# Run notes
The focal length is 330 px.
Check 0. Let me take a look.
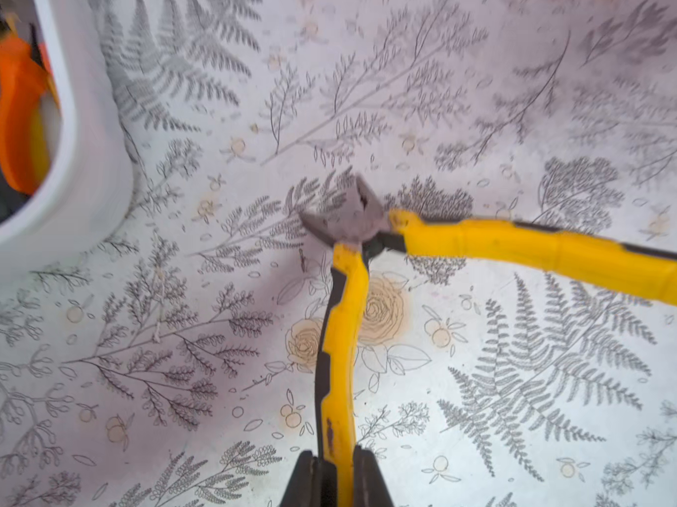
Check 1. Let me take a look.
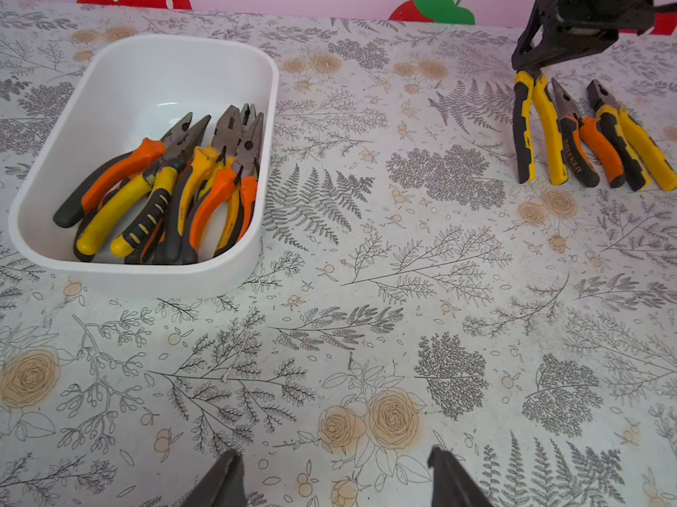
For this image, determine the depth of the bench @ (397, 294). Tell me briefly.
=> Estimated at 10.6 inches.
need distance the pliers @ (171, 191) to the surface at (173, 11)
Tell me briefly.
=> Just about 13.4 inches.
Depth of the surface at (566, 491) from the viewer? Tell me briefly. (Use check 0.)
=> About 6.6 inches from the camera.
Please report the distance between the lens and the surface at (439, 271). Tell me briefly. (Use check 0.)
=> Roughly 7.3 inches from the viewpoint.
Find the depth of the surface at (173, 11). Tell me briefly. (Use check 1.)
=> 18.6 inches from the camera.
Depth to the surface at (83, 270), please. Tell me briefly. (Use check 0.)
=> I'd estimate 7.4 inches.
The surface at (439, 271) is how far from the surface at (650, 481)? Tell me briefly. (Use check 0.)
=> About 6.1 inches apart.
